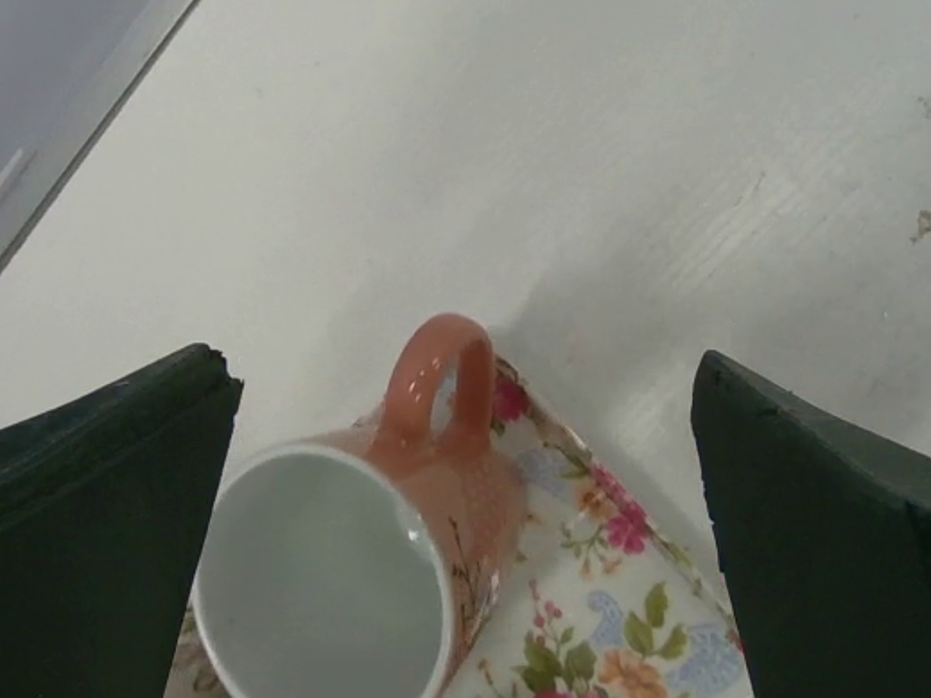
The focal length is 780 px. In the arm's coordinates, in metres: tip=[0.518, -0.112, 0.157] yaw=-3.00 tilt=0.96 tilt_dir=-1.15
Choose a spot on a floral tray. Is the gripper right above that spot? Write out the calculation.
Floral tray: at (610, 627)
Where the gripper would land: (615, 334)
Error right in the image ~ -0.001 m
Error up in the image ~ -0.106 m
Image right, in the arm's axes = (cos(yaw), sin(yaw)) = (cos(-3.00), sin(-3.00)) = (-0.990, -0.141)
Image up, in the arm's axes = (-sin(yaw), cos(yaw)) = (0.141, -0.990)
Move = error right * image right + error up * image up = -0.001 * (-0.990, -0.141) + (-0.106) * (0.141, -0.990) = (-0.014, 0.105) m
Target = tip + move = (0.518, -0.112) + (-0.014, 0.105) = (0.504, -0.007) m
Distance to move = sqrt((-0.014)**2 + 0.105**2) = 0.106 m
Lined up (within 0.02 m)? 0.106 >= 0.02, so no
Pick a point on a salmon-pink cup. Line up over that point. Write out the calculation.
Salmon-pink cup: at (366, 517)
Where the gripper would land: (615, 334)
Error right in the image ~ -0.073 m
Error up in the image ~ -0.061 m
Image right, in the arm's axes = (cos(yaw), sin(yaw)) = (cos(-3.00), sin(-3.00)) = (-0.990, -0.141)
Image up, in the arm's axes = (-sin(yaw), cos(yaw)) = (0.141, -0.990)
Move = error right * image right + error up * image up = -0.073 * (-0.990, -0.141) + (-0.061) * (0.141, -0.990) = (0.064, 0.071) m
Target = tip + move = (0.518, -0.112) + (0.064, 0.071) = (0.582, -0.041) m
Distance to move = sqrt(0.064**2 + 0.071**2) = 0.096 m
Lined up before the move (within 0.02 m)? 0.096 >= 0.02, so no
